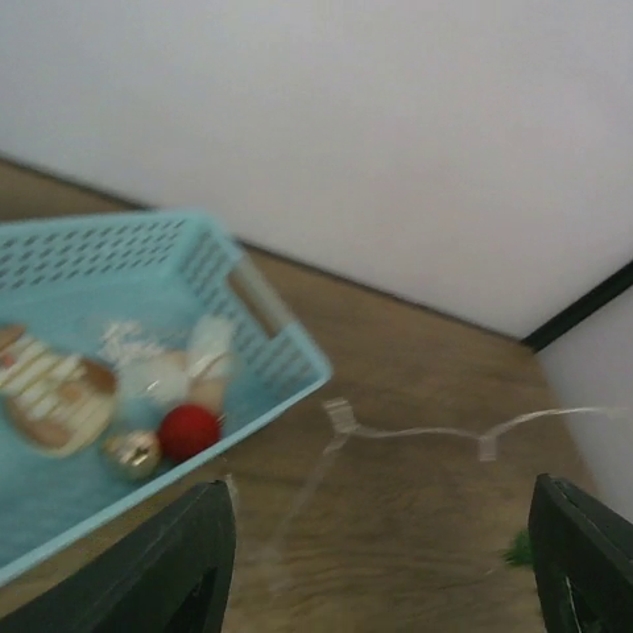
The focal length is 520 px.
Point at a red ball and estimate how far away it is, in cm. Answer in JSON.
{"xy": [187, 431], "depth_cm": 39.0}
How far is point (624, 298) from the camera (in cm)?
93.9
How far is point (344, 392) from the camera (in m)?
0.599
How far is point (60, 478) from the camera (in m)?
0.355
